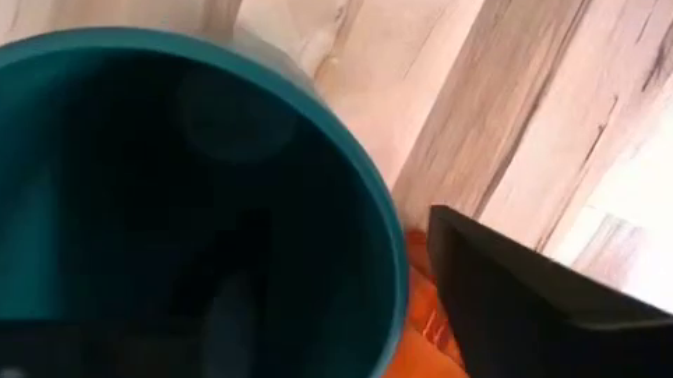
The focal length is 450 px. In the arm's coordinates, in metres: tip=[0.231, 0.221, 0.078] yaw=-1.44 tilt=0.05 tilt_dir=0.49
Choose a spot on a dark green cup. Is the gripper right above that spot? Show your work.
Dark green cup: pixel (123, 202)
Where the gripper would land: (355, 222)
Offset right in the image ≈ -0.073 m
Offset up in the image ≈ -0.012 m (measured in the arm's xy plane; from this camera angle, the point appears above the landing spot)
Image right, in the arm's axes = (cos(yaw), sin(yaw)) = (cos(-1.44), sin(-1.44)) = (0.130, -0.991)
Image up, in the arm's axes = (-sin(yaw), cos(yaw)) = (0.991, 0.130)
Move = offset right × image right + offset up × image up = -0.073 × (0.130, -0.991) + (-0.012) × (0.991, 0.130) = (-0.021, 0.071) m
Goal = tip + move = (0.231, 0.221) + (-0.021, 0.071) = (0.210, 0.292) m
Distance to move = √((-0.021)² + 0.071²) = 0.074 m
Lined up (within 0.02 m)? 0.074 ≥ 0.02, so no
